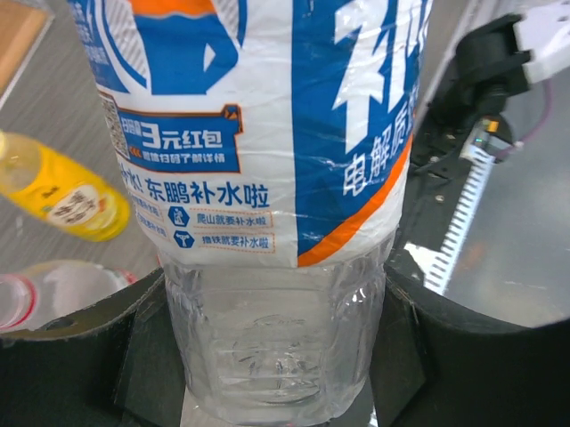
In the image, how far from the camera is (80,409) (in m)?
0.063

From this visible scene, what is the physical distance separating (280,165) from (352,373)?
7.6 centimetres

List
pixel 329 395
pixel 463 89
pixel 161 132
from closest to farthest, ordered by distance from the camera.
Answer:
pixel 161 132 < pixel 329 395 < pixel 463 89

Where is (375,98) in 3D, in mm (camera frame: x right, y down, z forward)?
(16, -20, 61)

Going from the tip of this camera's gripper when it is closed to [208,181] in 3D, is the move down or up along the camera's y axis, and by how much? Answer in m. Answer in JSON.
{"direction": "up", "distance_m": 0.025}

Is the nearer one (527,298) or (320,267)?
(320,267)

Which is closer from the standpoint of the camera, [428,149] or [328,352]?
[328,352]

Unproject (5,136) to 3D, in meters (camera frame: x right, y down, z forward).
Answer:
(-0.195, -0.055, 0.240)

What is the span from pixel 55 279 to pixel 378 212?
0.239 metres

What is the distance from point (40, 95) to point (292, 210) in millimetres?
529

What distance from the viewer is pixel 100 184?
1.143 feet

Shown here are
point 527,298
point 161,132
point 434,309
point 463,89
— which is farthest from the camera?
point 527,298

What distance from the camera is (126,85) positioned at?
59 millimetres

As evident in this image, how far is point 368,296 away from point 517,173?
516 millimetres

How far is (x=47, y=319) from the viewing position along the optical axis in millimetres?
220

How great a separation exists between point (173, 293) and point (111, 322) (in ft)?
0.061

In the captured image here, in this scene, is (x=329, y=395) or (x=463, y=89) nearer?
(x=329, y=395)

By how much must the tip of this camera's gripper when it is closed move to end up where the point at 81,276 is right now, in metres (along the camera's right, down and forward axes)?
(-0.149, 0.027, 0.110)

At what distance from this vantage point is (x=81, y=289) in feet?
0.822

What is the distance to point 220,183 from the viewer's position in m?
0.065

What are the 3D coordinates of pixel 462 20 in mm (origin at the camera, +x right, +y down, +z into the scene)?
(287, -317, 561)

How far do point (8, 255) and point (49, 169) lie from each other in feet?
0.687

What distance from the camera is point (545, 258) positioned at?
0.472m

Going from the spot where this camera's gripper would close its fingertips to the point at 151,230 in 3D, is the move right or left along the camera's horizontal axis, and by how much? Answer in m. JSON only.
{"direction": "left", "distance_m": 0.026}

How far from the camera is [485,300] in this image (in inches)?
17.70

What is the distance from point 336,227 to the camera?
0.071 meters

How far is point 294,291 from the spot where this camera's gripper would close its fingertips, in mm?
65
